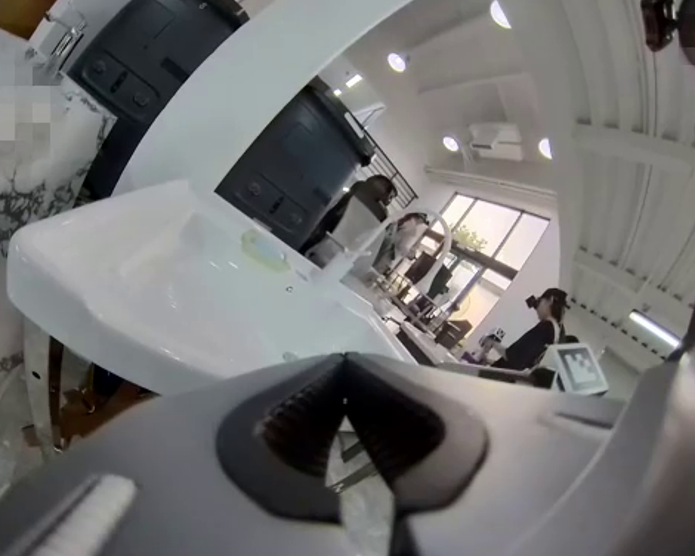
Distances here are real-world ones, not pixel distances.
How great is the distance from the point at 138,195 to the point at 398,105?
653.6cm

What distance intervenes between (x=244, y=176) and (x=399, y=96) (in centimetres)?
606.4

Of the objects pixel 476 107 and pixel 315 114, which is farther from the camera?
pixel 476 107

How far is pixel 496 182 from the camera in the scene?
15.797ft

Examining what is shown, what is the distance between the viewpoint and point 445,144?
545.7 centimetres

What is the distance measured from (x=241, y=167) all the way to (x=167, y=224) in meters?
0.530

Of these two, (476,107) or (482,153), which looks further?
(482,153)

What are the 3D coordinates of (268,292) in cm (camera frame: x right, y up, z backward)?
(-18.4, -3.5, -50.4)

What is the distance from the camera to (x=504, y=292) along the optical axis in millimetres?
4559

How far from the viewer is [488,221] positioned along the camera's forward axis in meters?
5.488

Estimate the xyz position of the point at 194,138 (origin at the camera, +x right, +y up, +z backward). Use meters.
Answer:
(-0.348, 0.310, -0.381)

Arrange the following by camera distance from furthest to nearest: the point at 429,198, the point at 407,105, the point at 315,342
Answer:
the point at 429,198 > the point at 407,105 > the point at 315,342

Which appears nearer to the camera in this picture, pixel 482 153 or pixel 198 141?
pixel 198 141

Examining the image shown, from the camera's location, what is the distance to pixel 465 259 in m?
5.584

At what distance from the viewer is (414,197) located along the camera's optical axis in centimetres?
670.3

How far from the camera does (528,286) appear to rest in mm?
4246

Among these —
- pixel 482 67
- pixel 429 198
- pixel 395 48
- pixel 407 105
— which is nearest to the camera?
pixel 482 67

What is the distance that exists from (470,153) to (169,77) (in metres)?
6.946

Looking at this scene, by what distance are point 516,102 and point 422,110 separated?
8.481 ft

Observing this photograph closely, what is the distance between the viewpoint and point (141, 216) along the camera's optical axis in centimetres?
20.7

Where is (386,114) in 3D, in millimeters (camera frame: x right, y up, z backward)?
(1074, 4204, -4841)

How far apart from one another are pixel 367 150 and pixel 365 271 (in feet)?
2.920

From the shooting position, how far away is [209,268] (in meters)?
0.390
